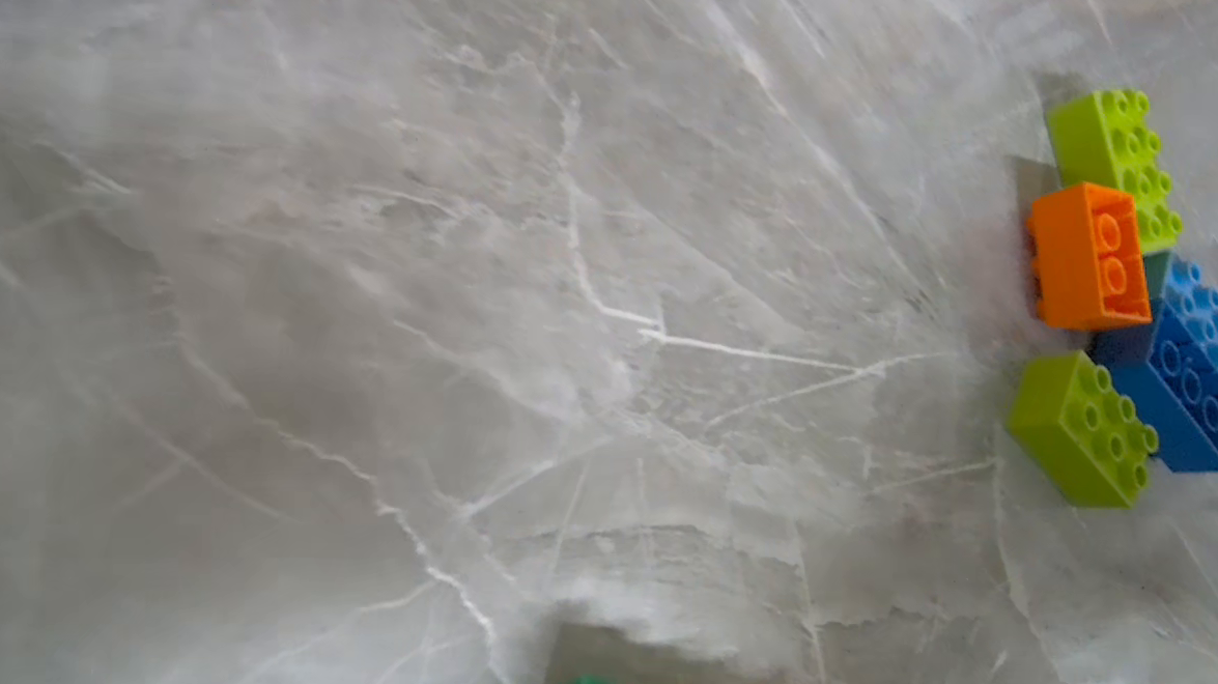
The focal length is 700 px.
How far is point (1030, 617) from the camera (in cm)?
25.2
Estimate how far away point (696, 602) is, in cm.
19.7
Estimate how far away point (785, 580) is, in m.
0.21
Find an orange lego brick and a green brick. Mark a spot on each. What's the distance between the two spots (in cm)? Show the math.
Orange lego brick: at (1080, 221), depth ~ 26.3 cm
Green brick: at (1080, 428), depth ~ 24.4 cm
Gap in the image plane ~ 7.4 cm
Depth gap = 26.3 - 24.4 = 1.9 cm
Total distance = sqrt(gap in the image plane**2 + depth gap**2) = sqrt(7.4**2 + 1.9**2) = 7.6 cm
